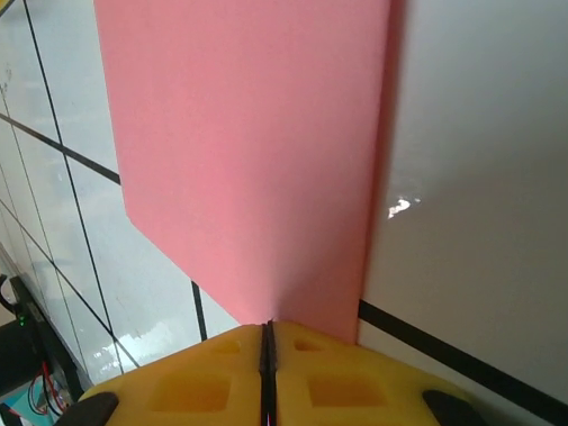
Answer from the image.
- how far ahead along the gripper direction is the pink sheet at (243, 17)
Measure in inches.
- 0.5 in
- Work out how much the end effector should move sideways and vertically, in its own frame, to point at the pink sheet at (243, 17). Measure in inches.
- left by 0.2 in and up by 2.5 in
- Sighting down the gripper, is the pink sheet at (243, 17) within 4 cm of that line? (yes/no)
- no
